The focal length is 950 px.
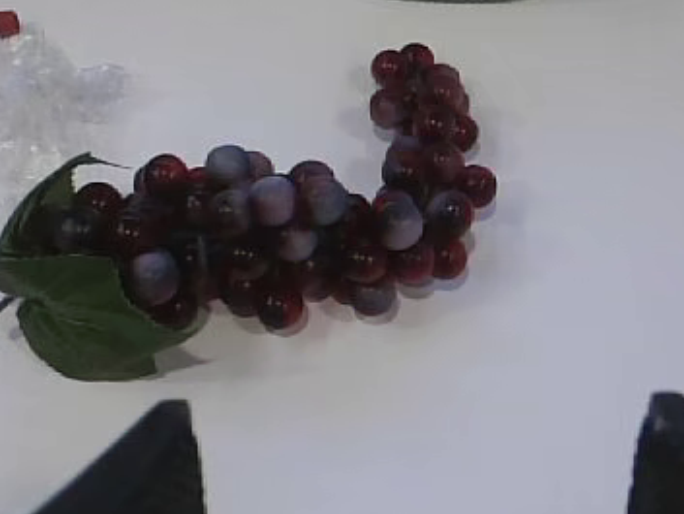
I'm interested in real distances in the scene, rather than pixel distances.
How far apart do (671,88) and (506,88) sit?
0.270 feet

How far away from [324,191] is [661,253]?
0.520 feet

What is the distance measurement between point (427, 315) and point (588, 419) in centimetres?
7.7

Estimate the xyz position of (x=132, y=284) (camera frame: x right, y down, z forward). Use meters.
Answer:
(-0.073, 0.009, 0.342)

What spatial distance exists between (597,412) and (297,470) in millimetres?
116

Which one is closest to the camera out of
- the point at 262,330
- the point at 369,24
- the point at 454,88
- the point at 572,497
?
the point at 572,497

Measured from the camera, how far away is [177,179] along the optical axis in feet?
1.246

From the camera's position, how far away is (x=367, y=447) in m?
0.359

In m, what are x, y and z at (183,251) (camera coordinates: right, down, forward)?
(-0.060, -0.002, 0.368)

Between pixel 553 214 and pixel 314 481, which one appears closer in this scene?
pixel 314 481

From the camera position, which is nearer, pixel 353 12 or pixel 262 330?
pixel 262 330

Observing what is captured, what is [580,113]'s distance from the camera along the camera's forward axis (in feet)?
1.489

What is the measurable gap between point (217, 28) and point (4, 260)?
210mm

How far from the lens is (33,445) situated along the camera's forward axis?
36.7 cm

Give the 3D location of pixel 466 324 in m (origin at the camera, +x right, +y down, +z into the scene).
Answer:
(0.051, 0.028, 0.387)

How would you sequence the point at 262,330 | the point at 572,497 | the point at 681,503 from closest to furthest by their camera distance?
1. the point at 681,503
2. the point at 572,497
3. the point at 262,330

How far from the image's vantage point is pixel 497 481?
34.8 centimetres

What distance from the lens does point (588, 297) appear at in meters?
0.393

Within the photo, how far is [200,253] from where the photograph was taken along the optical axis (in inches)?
14.53

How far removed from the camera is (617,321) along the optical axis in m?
0.385

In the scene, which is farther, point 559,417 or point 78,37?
point 78,37

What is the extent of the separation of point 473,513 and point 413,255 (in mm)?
97

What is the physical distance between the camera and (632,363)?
374 mm
